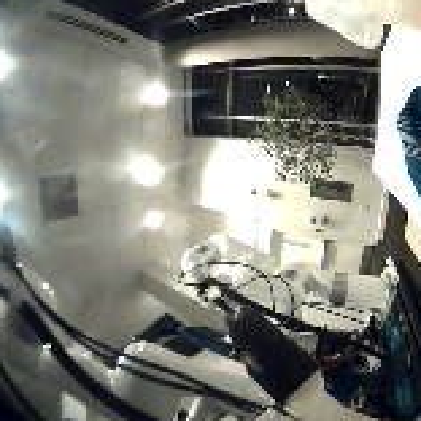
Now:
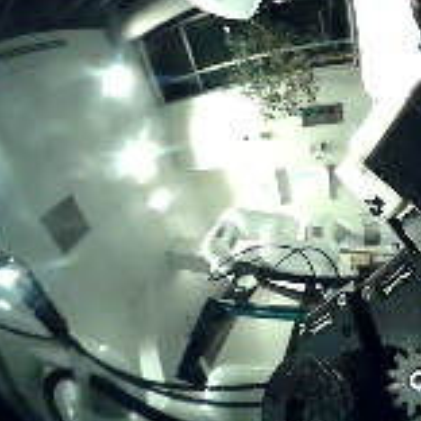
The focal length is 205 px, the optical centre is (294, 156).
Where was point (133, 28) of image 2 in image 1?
[188, 57]
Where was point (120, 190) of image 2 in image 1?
[120, 194]
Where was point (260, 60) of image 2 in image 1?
[288, 124]
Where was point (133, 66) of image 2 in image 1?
[176, 90]
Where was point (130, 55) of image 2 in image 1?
[177, 80]
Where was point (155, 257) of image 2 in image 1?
[127, 270]
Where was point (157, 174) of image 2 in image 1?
[161, 195]
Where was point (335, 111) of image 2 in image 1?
[345, 190]
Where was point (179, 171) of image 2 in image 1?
[181, 201]
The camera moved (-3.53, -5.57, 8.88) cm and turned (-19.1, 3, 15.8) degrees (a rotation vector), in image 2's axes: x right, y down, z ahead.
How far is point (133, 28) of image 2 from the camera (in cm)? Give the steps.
Same point in image 1: (188, 57)
Lens distortion: too large to triangulate
Depth ≈ 223.3 cm
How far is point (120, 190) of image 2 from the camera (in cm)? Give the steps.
Same point in image 1: (120, 194)
Lens distortion: too large to triangulate
Depth ≈ 254.3 cm
